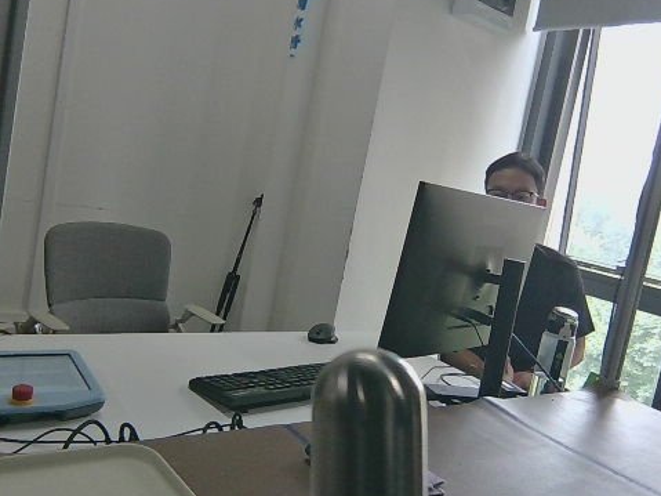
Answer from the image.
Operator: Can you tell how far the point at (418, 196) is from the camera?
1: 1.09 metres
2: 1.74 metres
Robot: 1
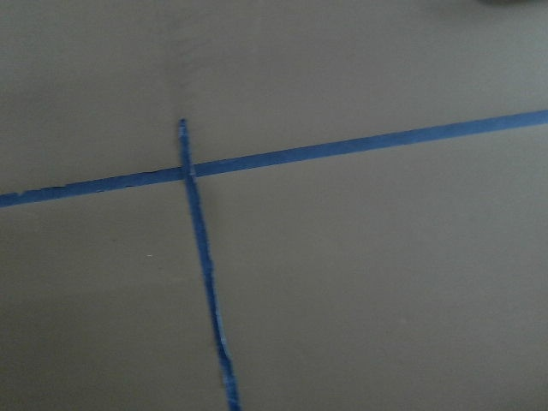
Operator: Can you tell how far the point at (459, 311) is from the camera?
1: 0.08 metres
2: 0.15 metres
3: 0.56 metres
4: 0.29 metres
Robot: 4
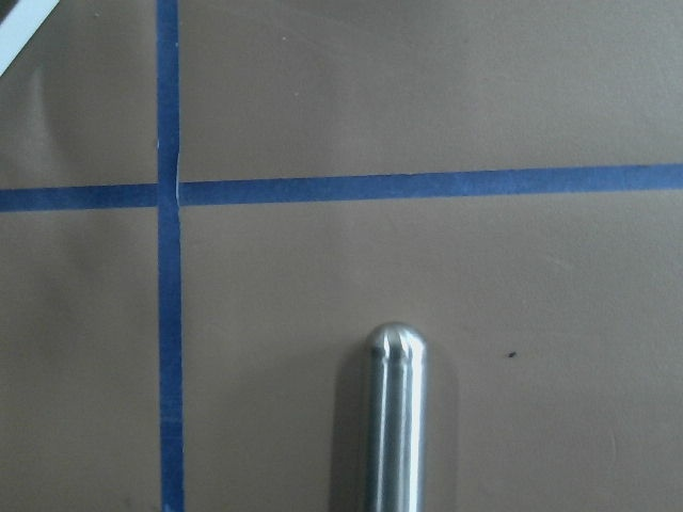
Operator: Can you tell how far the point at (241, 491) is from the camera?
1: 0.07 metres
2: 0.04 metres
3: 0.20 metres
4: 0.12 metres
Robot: 3
